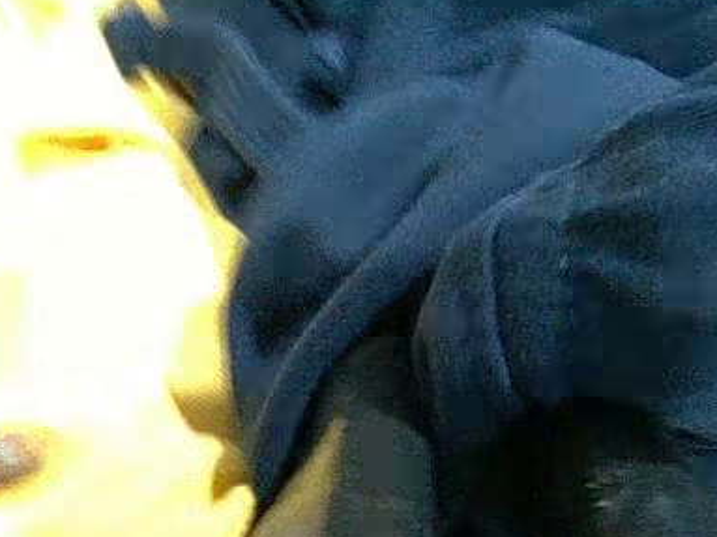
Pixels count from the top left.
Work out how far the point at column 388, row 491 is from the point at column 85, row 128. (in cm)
I'd say 9.7 cm.

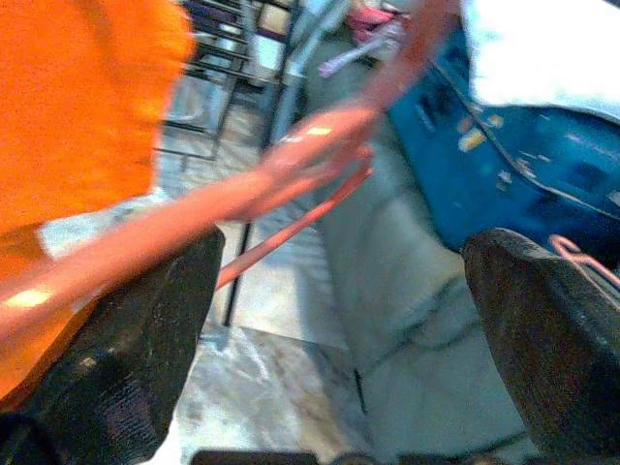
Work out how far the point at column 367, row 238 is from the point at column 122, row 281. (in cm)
I'd say 74.5 cm.

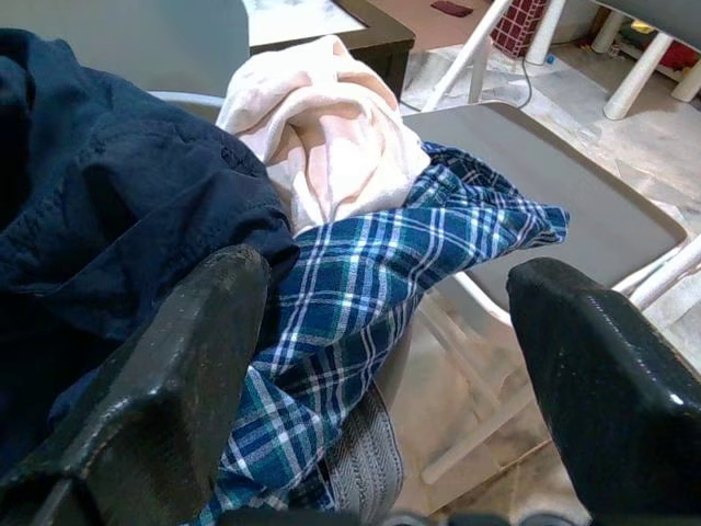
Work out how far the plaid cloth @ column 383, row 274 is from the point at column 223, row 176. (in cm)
I'd say 6.1 cm.

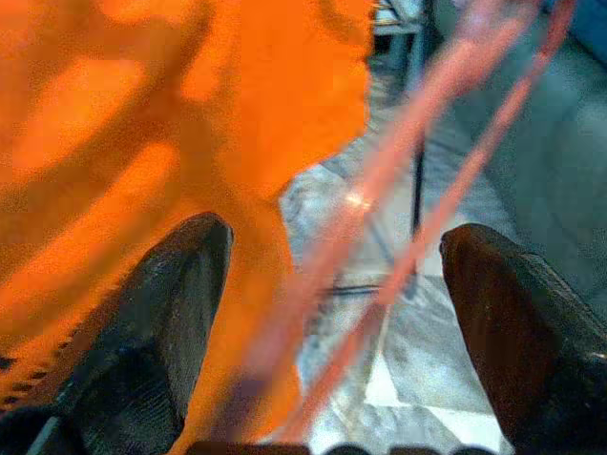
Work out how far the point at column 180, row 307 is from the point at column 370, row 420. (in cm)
I'd say 76.4 cm.

